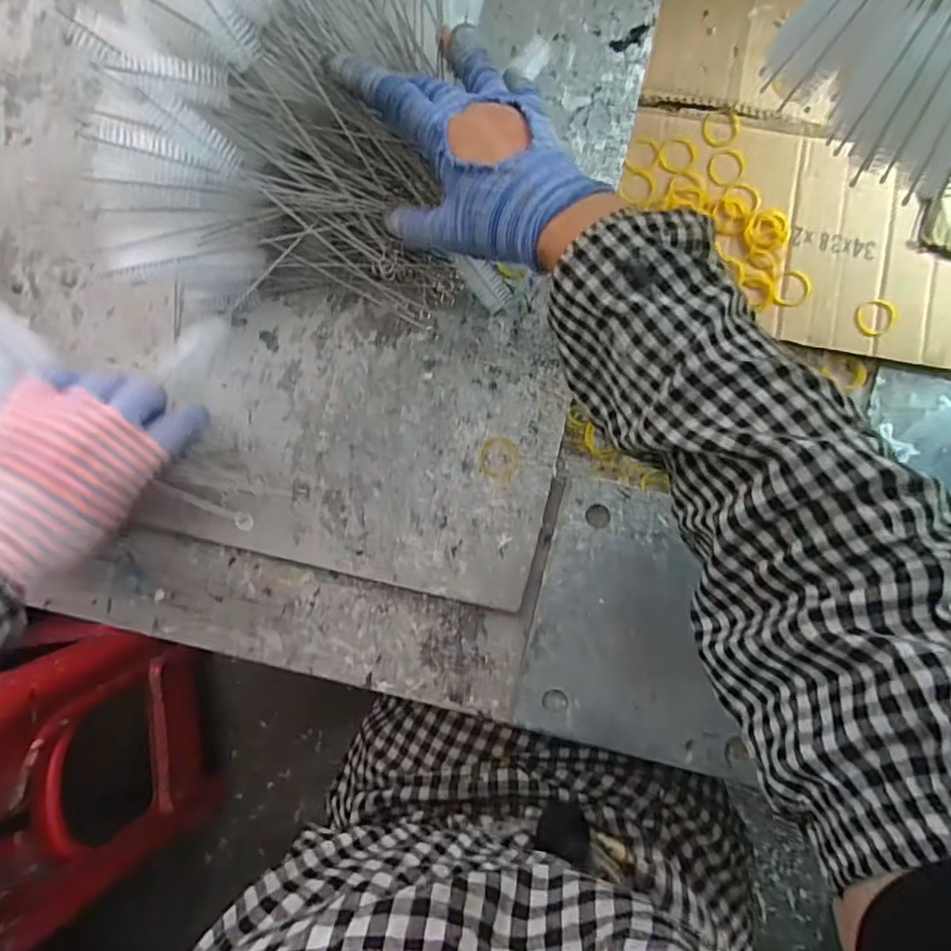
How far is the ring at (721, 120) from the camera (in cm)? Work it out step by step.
Endpoints: (699, 129), (740, 129)
Actual size ≈ 3.2 cm
Size in the image = 740 - 699 = 41 px
Focal length ≈ 570 px
Depth = focal length · actual size / size in the image = 570 · 3.2 / 41 = 44.5 cm
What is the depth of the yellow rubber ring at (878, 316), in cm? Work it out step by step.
Endpoints: (854, 318), (895, 318)
Actual size ≈ 3.3 cm
Size in the image = 895 - 854 = 41 px
Depth = focal length · actual size / size in the image = 570 · 3.3 / 41 = 45.9 cm
